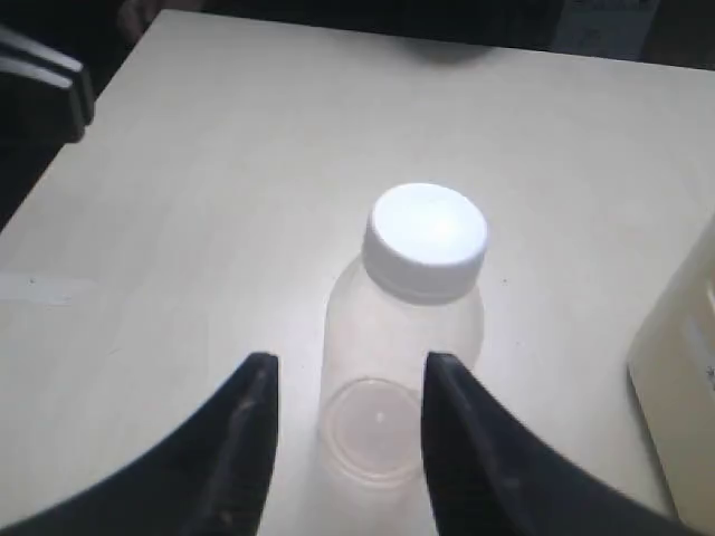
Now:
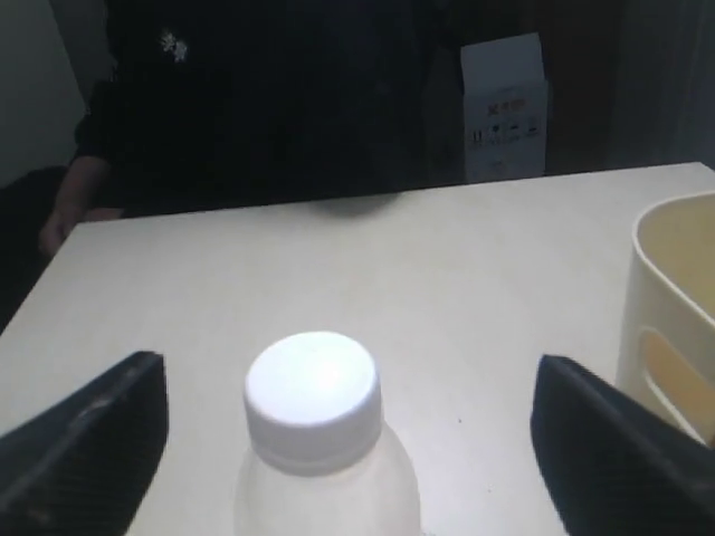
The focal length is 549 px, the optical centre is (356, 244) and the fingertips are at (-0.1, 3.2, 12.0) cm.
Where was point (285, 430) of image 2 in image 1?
[400, 262]
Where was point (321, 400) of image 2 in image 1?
[437, 247]
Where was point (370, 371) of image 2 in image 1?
[482, 233]
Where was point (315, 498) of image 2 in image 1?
[406, 319]
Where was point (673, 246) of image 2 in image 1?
out of view
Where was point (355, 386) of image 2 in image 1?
[467, 242]
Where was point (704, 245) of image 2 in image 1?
out of view
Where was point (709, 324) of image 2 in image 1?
out of view
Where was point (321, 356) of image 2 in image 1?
[439, 209]
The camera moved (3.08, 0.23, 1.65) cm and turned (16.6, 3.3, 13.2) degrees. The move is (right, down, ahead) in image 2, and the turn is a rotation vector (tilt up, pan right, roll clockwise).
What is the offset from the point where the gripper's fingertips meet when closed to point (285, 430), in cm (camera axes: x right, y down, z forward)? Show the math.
In image 1: (400, 262)
Lens distortion: small
With the camera's turn undone = (400, 262) rotated by (-16.6, -3.3, -13.2) degrees = (392, 418)
Disparity in x = 392 - 285 = 107 px
Pixels from centre = 392 - 356 = 36 px
Depth = (focal length * move right - pixels from centre * move ahead) / disparity = (549 * 3.08 - 36 * 1.65) / 107 = (1690.92 - 59.4) / 107 = 1631.52 / 107 = 15.2 cm
Right of the camera = (x - centre x) * depth / focal length = (285 - 356) * 15.2 / 549 = -2.0 cm
Down from the camera = (y - centre y) * depth / focal length = (430 - 244) * 15.2 / 549 = 5.1 cm
Offset = (right, down, depth) - fingertips = (-2.0, 5.1, 15.2) - (-0.1, 3.2, 12.0) = (-1.9, 1.9, 3.2) cm
Between the fingers? no
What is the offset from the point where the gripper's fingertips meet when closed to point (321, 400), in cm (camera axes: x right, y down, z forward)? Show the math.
In image 1: (437, 247)
Lens distortion: small
With the camera's turn undone = (437, 247) rotated by (-16.6, -3.3, -13.2) degrees = (425, 393)
Disparity in x = 425 - 321 = 104 px
Pixels from centre = 425 - 356 = 69 px
Depth = (focal length * move right - pixels from centre * move ahead) / disparity = (549 * 3.08 - 69 * 1.65) / 104 = (1690.92 - 113.85) / 104 = 1577.07 / 104 = 15.2 cm
Right of the camera = (x - centre x) * depth / focal length = (321 - 356) * 15.2 / 549 = -1.0 cm
Down from the camera = (y - centre y) * depth / focal length = (400 - 244) * 15.2 / 549 = 4.3 cm
Offset = (right, down, depth) - fingertips = (-1.0, 4.3, 15.2) - (-0.1, 3.2, 12.0) = (-0.9, 1.1, 3.2) cm
Between the fingers? no
